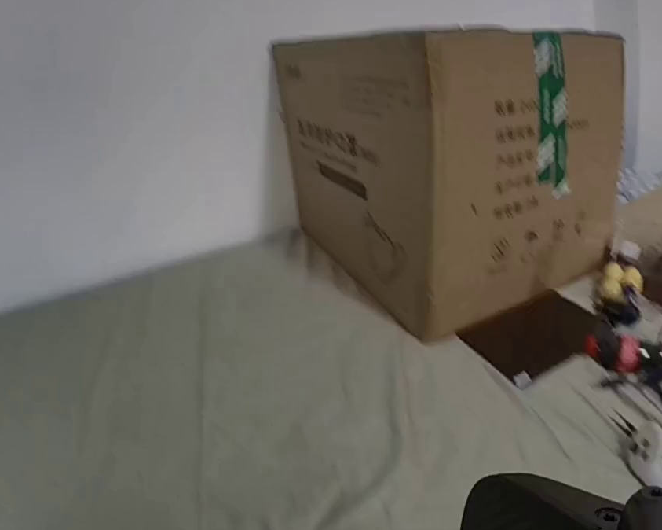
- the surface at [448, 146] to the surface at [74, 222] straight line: 87.5 cm
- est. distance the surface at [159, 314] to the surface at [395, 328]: 49.2 cm
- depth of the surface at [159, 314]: 90.1 cm
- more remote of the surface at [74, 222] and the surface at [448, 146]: The surface at [74, 222]
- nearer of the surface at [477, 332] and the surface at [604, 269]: The surface at [477, 332]
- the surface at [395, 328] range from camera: 81.9 cm
